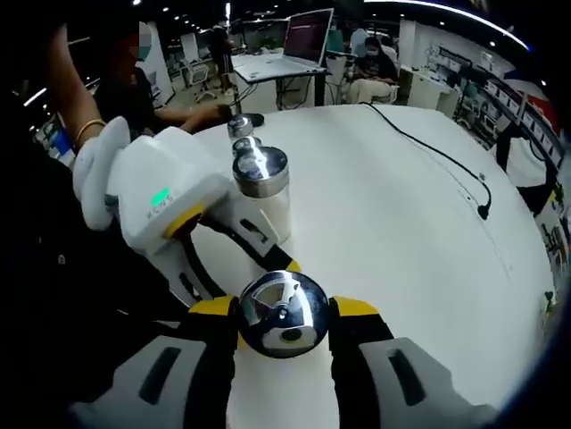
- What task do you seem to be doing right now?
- You seem to be gripping a metal-topped container at the white table.
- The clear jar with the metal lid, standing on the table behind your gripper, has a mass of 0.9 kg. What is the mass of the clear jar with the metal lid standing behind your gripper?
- 0.9 kg
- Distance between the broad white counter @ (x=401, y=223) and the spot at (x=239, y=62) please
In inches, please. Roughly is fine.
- 95 inches
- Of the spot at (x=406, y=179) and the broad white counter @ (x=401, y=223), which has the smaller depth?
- the broad white counter @ (x=401, y=223)
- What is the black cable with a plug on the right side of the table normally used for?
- Supplying electrical power
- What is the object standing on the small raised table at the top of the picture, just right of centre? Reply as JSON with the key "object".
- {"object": "laptop"}
